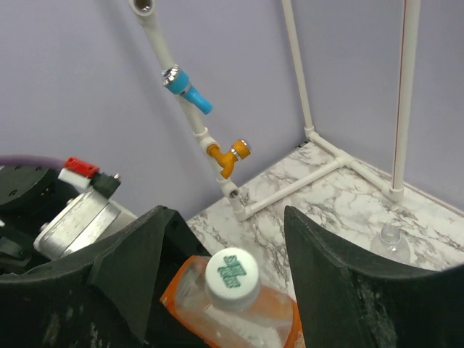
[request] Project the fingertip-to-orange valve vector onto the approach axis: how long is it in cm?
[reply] 32.5
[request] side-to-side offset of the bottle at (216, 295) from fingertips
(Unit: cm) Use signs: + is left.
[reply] 0.4
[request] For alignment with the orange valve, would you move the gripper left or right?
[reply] right
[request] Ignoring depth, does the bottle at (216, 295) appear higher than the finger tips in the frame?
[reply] no
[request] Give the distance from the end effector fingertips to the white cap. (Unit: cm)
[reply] 3.4
